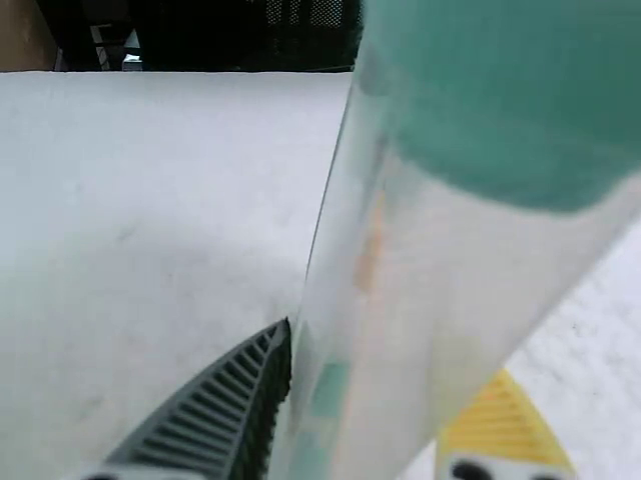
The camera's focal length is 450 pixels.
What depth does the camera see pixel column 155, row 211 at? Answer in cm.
about 30 centimetres

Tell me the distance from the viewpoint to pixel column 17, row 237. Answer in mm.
about 278 millimetres

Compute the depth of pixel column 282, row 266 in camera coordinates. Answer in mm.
about 286 millimetres

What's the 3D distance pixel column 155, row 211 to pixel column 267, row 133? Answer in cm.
about 12 centimetres

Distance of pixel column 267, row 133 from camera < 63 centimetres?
yep

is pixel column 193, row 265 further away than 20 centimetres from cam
yep

